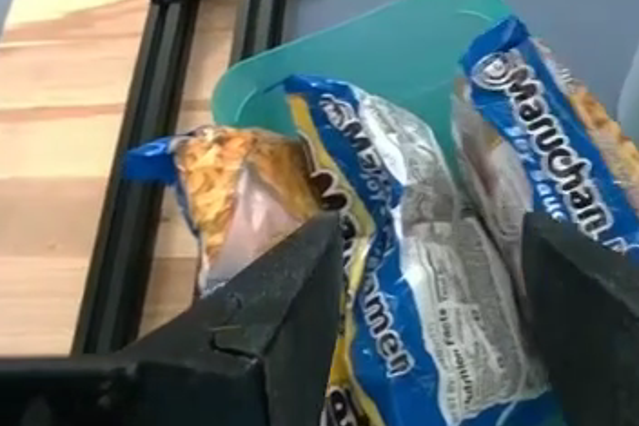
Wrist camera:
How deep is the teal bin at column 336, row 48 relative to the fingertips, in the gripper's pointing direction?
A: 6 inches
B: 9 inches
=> A
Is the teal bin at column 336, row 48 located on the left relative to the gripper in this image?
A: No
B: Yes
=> B
